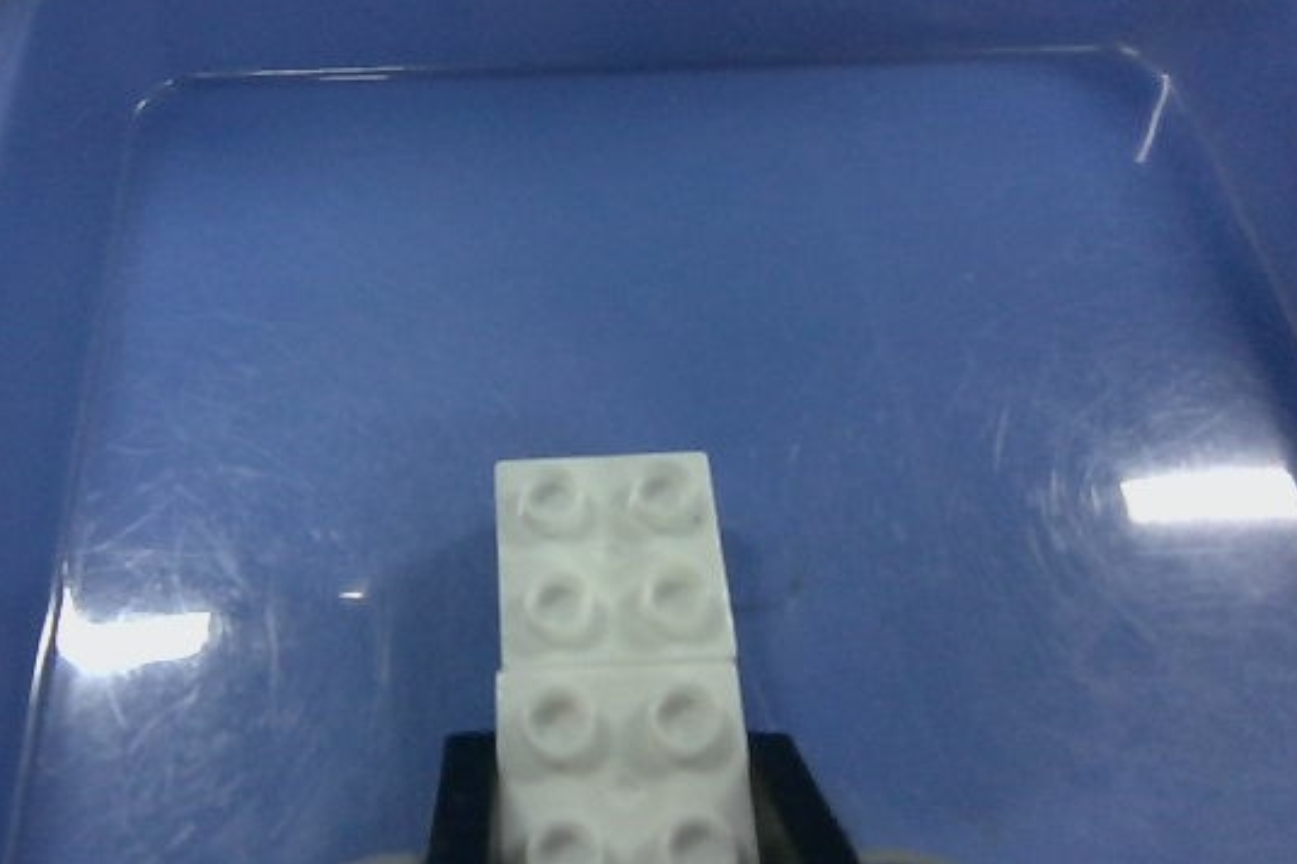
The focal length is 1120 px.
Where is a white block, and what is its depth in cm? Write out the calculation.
Position in the image: (620, 640)
Edge pixels: (497, 702), (739, 689)
Size in pixels = sqrt((739 - 497)**2 + (702 - 689)**2) = 242 px
Physical size ~ 3.2 cm
Distance = focal length * physical size / size in pixels = 1120 * 3.2 / 242 = 14.8 cm
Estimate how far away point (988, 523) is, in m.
0.185
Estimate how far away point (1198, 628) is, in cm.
17.6
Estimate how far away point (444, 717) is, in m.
0.167
